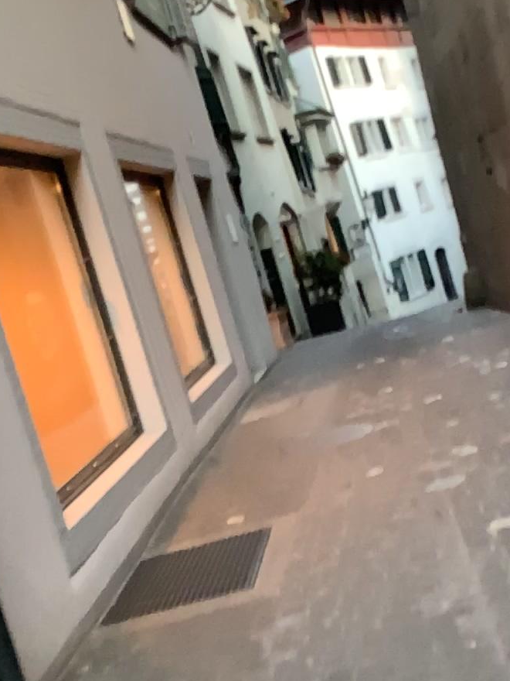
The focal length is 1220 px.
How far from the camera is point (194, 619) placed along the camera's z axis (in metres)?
4.58

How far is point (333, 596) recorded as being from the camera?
437 centimetres

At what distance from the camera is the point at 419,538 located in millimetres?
4770

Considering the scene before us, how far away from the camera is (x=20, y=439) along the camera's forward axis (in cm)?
464

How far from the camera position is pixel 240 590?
4.81 metres

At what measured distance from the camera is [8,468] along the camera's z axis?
14.7ft
